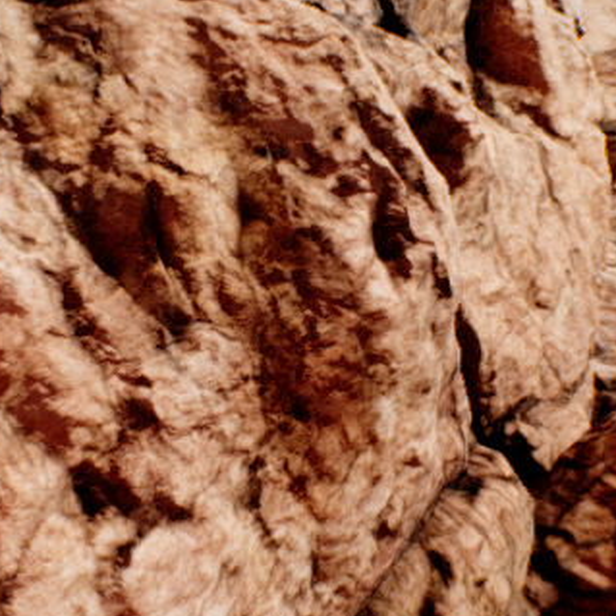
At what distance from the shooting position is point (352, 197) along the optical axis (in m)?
5.39

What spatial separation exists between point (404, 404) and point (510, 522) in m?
3.12

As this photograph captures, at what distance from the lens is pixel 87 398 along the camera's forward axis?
15.6 ft

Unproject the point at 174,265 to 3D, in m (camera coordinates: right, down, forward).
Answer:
(-1.15, -0.36, 5.13)

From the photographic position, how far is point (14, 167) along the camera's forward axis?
16.9 ft

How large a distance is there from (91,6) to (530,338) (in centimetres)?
678

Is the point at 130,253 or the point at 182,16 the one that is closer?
the point at 130,253

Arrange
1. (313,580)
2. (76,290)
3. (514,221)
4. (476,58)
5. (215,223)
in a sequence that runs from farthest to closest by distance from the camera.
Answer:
(476,58), (514,221), (313,580), (215,223), (76,290)

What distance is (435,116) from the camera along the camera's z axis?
7.62 meters

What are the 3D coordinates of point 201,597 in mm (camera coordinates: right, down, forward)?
(-853, 2260, 4855)

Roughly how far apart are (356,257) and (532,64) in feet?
22.1

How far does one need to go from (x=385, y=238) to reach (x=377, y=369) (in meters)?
1.13

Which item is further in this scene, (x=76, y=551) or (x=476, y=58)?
(x=476, y=58)

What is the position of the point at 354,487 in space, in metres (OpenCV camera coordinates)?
(0.38, 1.58, 5.60)

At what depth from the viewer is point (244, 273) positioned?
522cm

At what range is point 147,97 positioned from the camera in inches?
215

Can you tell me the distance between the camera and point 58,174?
5136 mm

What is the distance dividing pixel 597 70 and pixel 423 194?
16.0 metres

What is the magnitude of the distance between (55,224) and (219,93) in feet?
6.46

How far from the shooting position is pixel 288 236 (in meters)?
5.26

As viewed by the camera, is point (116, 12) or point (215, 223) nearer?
point (215, 223)

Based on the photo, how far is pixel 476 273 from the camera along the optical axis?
825 centimetres

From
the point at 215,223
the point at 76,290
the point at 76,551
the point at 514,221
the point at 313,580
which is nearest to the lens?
the point at 76,551
